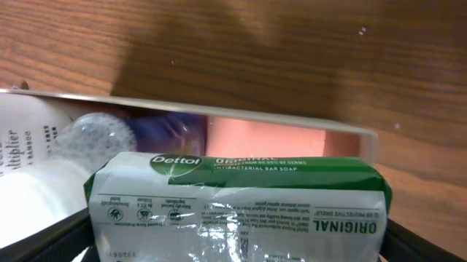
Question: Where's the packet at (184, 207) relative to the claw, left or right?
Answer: left

